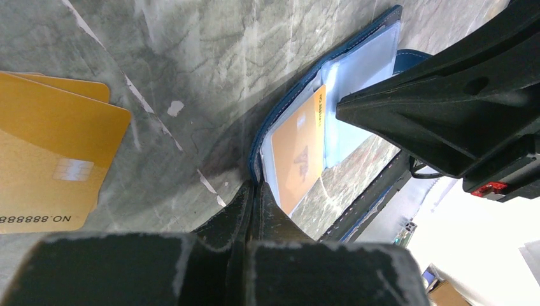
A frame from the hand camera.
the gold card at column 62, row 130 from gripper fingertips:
9 centimetres
